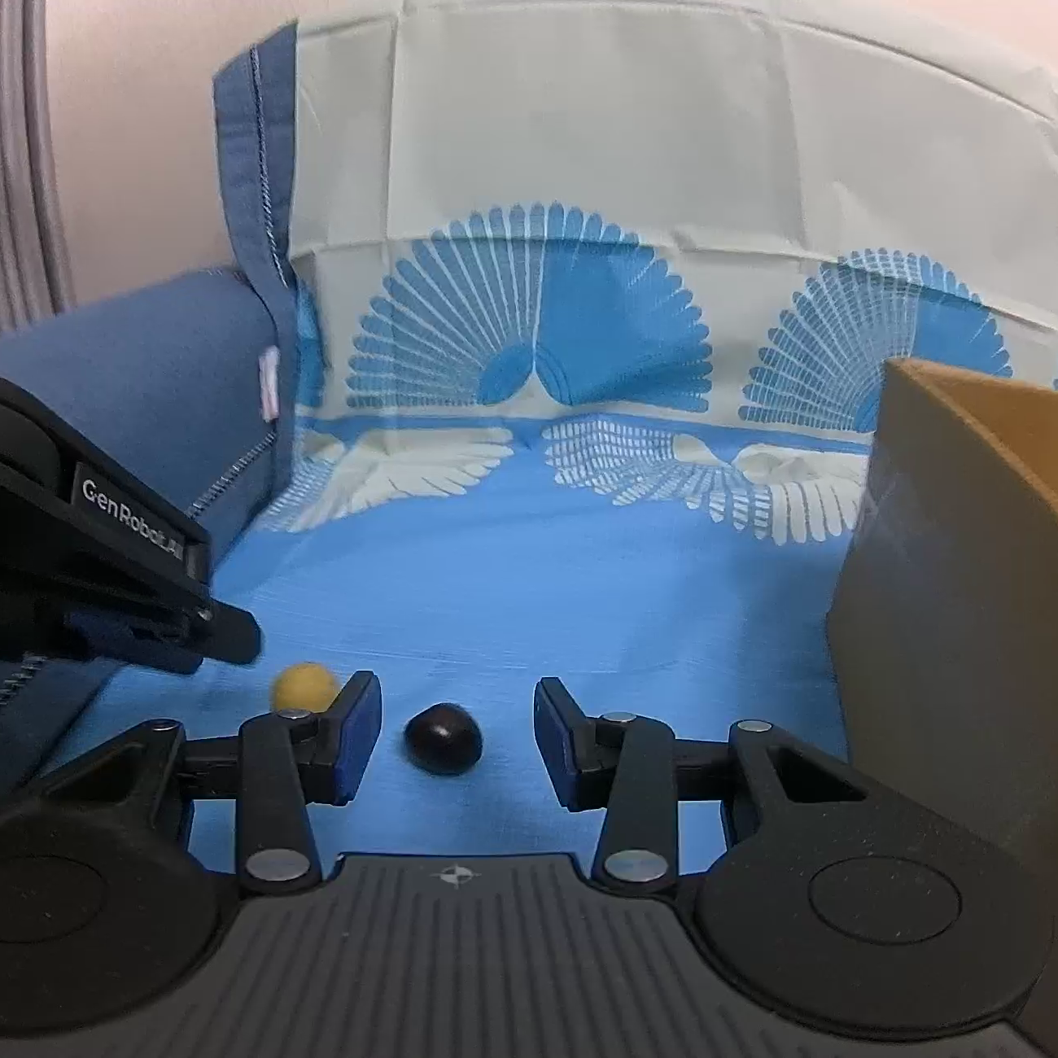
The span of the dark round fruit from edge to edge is 2.9 centimetres.
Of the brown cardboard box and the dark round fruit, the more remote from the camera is the dark round fruit.
